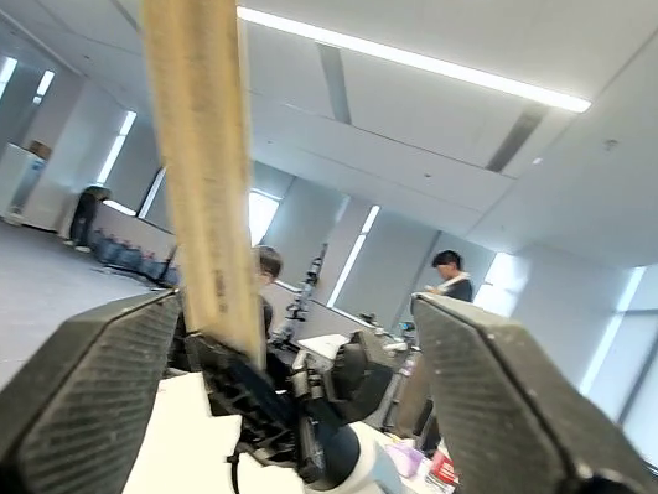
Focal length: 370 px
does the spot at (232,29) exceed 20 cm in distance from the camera no
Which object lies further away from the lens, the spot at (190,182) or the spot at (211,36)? spot at (190,182)
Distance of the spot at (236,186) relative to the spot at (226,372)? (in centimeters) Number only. 9.7
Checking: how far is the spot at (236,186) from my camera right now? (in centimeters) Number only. 16.4
